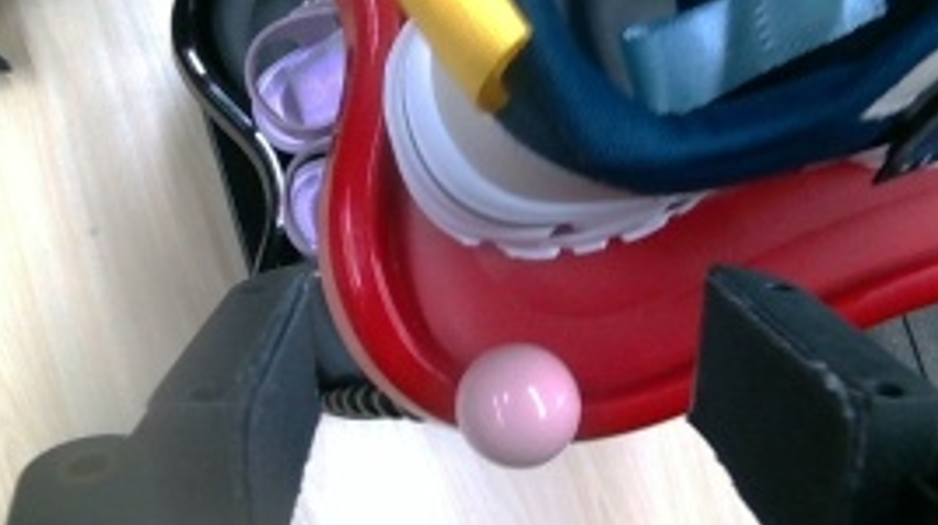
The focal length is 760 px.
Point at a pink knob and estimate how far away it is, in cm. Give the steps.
Position in the image: (516, 393)
Edges: (456, 406), (579, 406)
Size in the image = 579 - 456 = 123 px
Real size ≈ 3.0 cm
Depth = focal length · real size / size in the image = 760 · 3.0 / 123 = 18.5 cm
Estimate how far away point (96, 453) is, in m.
0.069
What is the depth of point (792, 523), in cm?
8.3
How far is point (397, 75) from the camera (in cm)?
19.3
